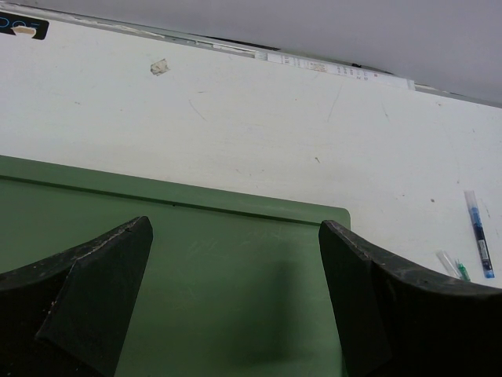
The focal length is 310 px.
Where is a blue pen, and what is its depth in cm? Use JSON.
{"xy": [469, 194], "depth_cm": 51.6}
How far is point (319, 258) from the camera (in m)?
0.17
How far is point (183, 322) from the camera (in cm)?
14.4
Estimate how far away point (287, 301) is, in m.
0.16
